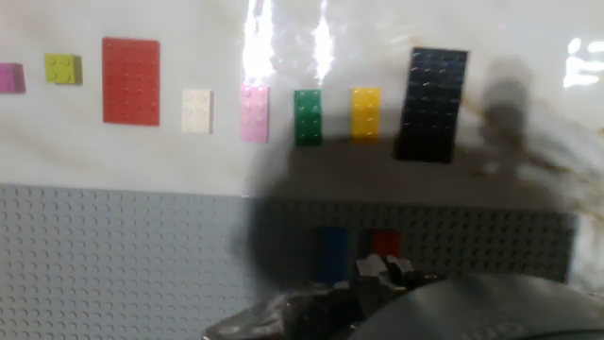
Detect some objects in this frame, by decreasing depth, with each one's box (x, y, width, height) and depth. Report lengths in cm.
red lego brick: [371, 230, 30, 28], 29.9 cm
blue lego brick: [315, 228, 33, 57], 29.8 cm
gray lego baseplate: [0, 185, 575, 155], 29.8 cm
black lego brick: [394, 48, 74, 115], 29.3 cm
yellow lego brick: [351, 88, 29, 56], 28.8 cm
green lego brick: [294, 90, 29, 56], 28.5 cm
pink lego brick: [241, 85, 28, 58], 28.5 cm
white lego brick: [181, 90, 32, 44], 28.3 cm
red lego brick: [102, 38, 57, 88], 27.8 cm
yellow lego brick: [44, 54, 38, 30], 27.7 cm
pink lego brick: [0, 63, 25, 30], 27.7 cm

